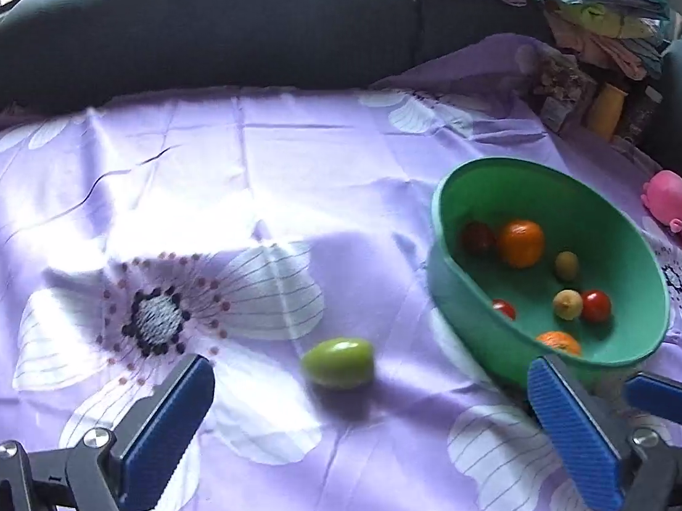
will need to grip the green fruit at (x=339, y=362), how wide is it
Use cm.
3.1
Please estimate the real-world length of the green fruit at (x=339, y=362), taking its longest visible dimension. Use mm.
44
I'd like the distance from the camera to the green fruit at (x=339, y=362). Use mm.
213
